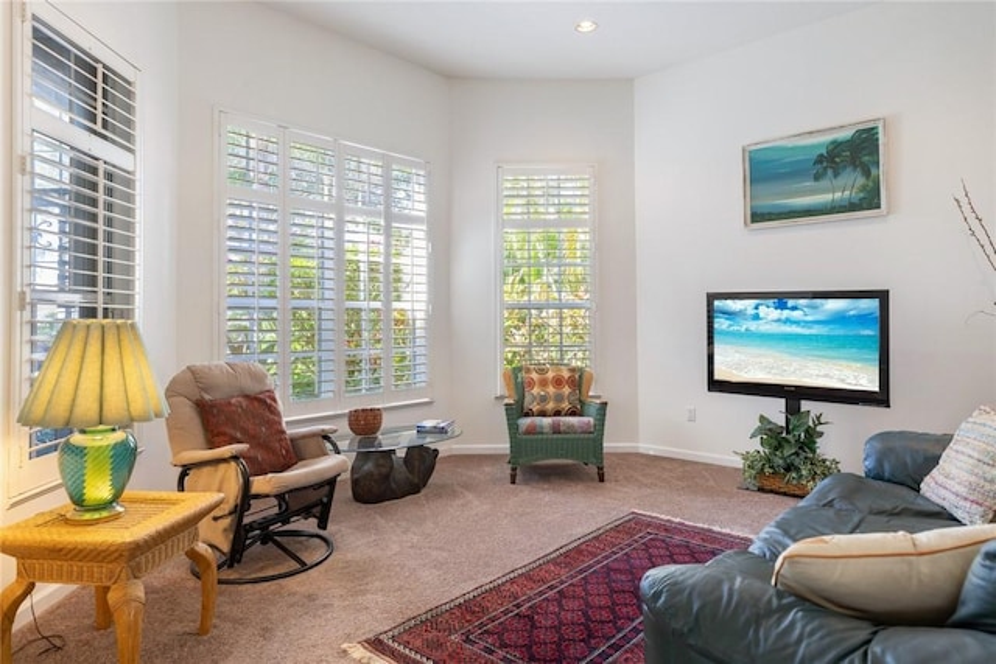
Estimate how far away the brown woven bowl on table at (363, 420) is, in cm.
390.8
